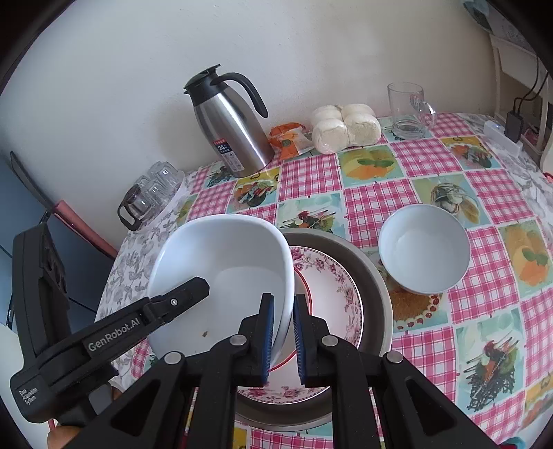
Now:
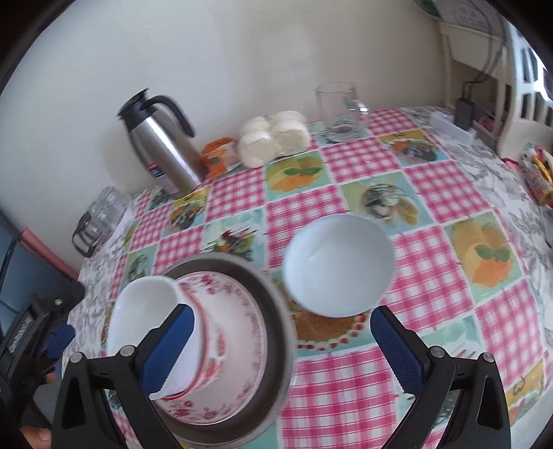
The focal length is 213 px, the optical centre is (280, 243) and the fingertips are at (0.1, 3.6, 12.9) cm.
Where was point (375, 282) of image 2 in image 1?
[453, 268]
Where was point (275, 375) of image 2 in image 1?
[367, 350]
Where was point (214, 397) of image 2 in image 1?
[295, 374]
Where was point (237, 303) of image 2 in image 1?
[331, 278]
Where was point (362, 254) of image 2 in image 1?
[440, 242]
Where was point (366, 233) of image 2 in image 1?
[445, 224]
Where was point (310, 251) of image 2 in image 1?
[398, 233]
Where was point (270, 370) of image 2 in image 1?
[363, 345]
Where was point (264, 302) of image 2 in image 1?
[361, 277]
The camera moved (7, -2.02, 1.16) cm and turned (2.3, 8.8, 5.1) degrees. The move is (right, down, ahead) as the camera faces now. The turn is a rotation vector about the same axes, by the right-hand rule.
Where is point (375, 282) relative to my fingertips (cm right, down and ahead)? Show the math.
Match in image 1: (453, 268)
Lens distortion: too large to triangulate
Depth ≈ 19.6 cm
Right of the camera ≈ 9.6 cm
Down from the camera ≈ 3.9 cm
From the fingertips = (right, down, depth) − fingertips = (9.6, 3.9, 19.6) − (0.1, 3.6, 12.9) = (9.5, 0.3, 6.7) cm
Would closing now pinch that exact spot? no
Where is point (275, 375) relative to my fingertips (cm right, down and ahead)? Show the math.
Match in image 1: (367, 350)
Lens distortion: too large to triangulate
Depth ≈ 16.0 cm
Right of the camera ≈ -0.4 cm
Down from the camera ≈ 11.5 cm
From the fingertips = (right, down, depth) − fingertips = (-0.4, 11.5, 16.0) − (0.1, 3.6, 12.9) = (-0.5, 7.9, 3.1) cm
Would closing now pinch that exact spot? no
